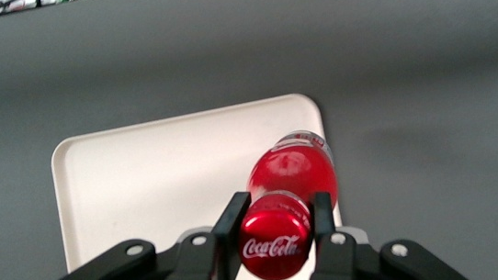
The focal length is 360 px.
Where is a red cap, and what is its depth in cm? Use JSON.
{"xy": [274, 237], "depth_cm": 12.2}
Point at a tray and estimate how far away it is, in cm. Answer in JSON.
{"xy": [152, 182], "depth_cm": 48.3}
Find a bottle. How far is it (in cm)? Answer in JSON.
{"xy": [295, 171], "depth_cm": 17.0}
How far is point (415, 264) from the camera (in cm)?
9.4
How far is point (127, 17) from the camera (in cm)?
49.5
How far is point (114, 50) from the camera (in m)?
0.495
